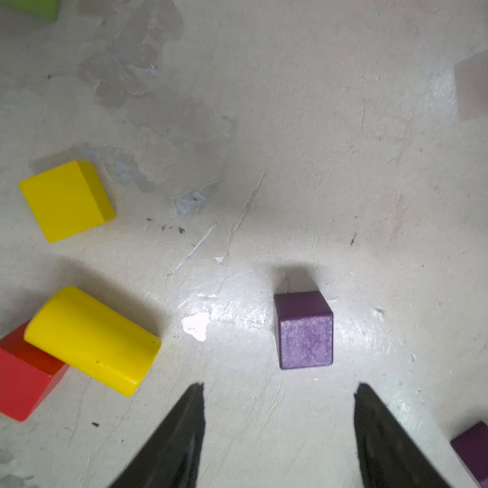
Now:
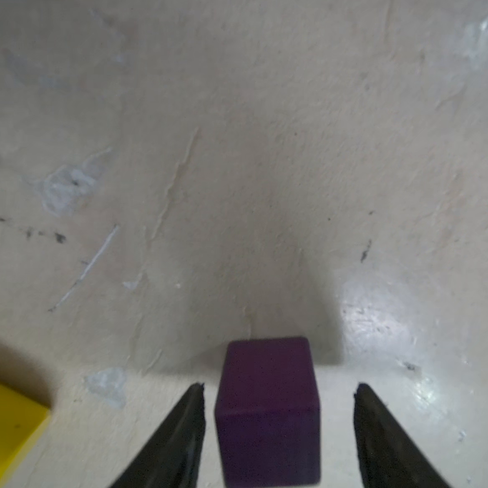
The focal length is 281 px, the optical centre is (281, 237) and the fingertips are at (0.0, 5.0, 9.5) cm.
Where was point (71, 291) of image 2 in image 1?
[183, 263]
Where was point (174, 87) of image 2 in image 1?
[254, 150]
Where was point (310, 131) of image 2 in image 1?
[324, 173]
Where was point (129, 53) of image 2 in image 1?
[232, 133]
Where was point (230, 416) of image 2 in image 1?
[286, 322]
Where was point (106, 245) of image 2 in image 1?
[207, 235]
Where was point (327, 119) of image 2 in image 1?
[332, 167]
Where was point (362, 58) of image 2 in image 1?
[350, 138]
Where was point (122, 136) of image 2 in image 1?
[224, 174]
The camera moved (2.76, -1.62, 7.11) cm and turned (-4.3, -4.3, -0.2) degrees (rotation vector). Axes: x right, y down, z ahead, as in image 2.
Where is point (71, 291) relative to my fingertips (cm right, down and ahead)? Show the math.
Same point in image 1: (183, 263)
Lens distortion: small
With the camera's turn undone = (183, 263) rotated by (4.3, 4.3, 0.2) degrees = (206, 241)
Parallax in x = 206 - 71 = 135 px
Pixels from centre = 206 - 281 = -75 px
Depth = (focal length * move right - pixels from centre * move ahead) / parallax = (281 * 2.76 - (-75) * 7.11) / 135 = (775.56 - (-533.25)) / 135 = 1308.81 / 135 = 9.7 cm
Right of the camera = (x - centre x) * depth / focal length = (71 - 281) * 9.7 / 281 = -7.2 cm
Down from the camera = (y - centre y) * depth / focal length = (291 - 237) * 9.7 / 281 = 1.9 cm
Offset = (right, down, depth) - fingertips = (-7.2, 1.9, 9.7) - (0.0, 5.0, 9.5) = (-7.2, -3.1, 0.2) cm
Would the fingertips close on that exact spot? no
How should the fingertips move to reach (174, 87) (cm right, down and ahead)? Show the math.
Same point in image 1: (254, 150)
Lens distortion: small
With the camera's turn undone = (254, 150) rotated by (4.3, 4.3, 0.2) degrees = (275, 127)
Parallax in x = 275 - 174 = 101 px
Pixels from centre = 275 - 281 = -6 px
Depth = (focal length * move right - pixels from centre * move ahead) / parallax = (281 * 2.76 - (-6) * 7.11) / 101 = (775.56 - (-42.66)) / 101 = 818.22 / 101 = 8.1 cm
Right of the camera: about -3.1 cm
Down from the camera: about -4.0 cm
Offset = (right, down, depth) - fingertips = (-3.1, -4.0, 8.1) - (0.0, 5.0, 9.5) = (-3.1, -9.0, -1.4) cm
Would the fingertips close on that exact spot? no
